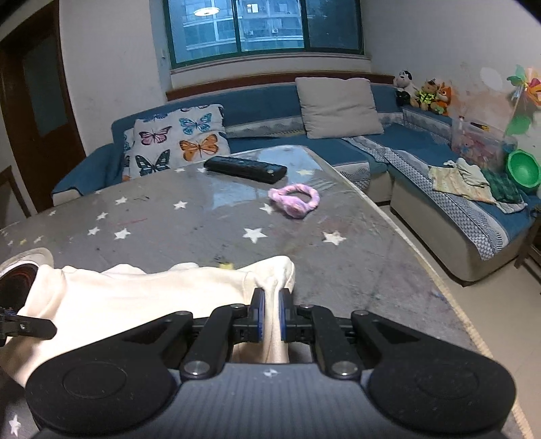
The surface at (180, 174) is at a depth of 0.5 m.
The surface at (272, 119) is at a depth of 1.7 m.
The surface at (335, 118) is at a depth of 1.6 m.
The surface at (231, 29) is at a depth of 1.9 m.
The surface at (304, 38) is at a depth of 2.0 m.
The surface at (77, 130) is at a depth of 1.5 m.
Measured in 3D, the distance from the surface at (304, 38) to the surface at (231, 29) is 0.8 m.
